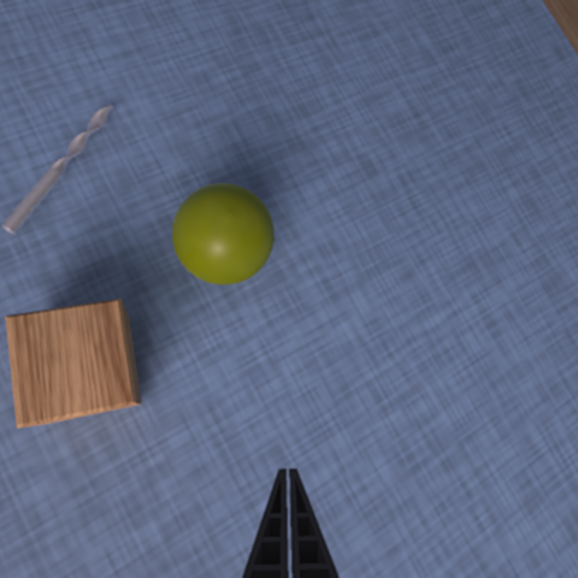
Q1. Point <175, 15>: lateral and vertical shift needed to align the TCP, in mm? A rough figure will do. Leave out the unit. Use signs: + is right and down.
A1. (-74, -211)

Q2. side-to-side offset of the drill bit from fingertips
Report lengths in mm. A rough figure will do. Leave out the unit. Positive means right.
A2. -133

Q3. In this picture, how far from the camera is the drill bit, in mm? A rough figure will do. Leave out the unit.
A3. 283

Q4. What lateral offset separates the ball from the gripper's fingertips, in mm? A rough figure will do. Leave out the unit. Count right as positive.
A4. -31

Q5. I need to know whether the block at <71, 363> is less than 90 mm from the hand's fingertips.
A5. No

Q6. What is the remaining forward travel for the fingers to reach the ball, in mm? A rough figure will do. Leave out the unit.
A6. 112

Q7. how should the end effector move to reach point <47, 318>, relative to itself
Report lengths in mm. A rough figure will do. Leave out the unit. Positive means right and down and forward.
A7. (-109, -33, 83)

